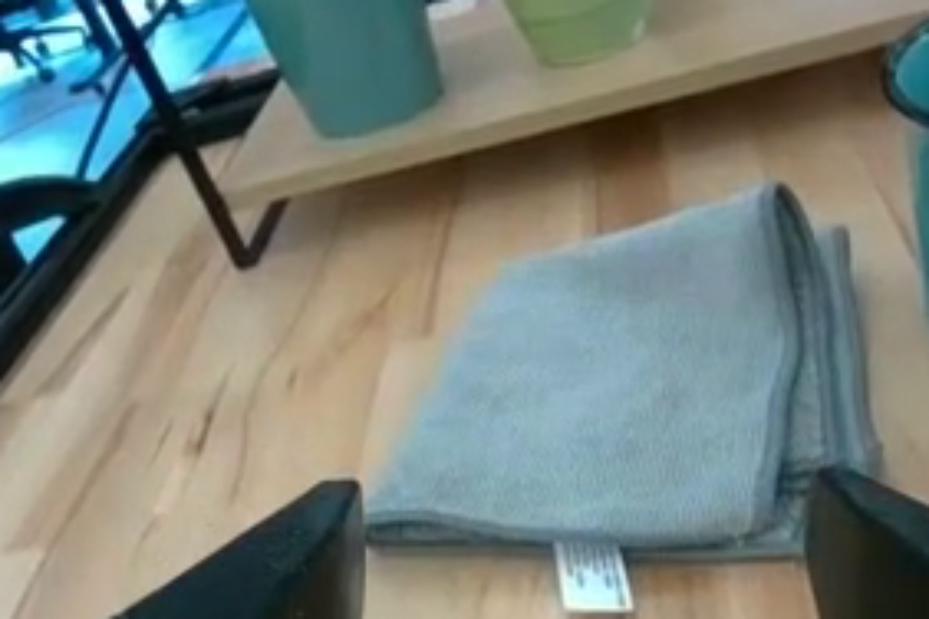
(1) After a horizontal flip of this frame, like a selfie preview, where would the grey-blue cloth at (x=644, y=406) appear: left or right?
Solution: left
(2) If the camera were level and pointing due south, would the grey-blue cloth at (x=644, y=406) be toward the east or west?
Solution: west
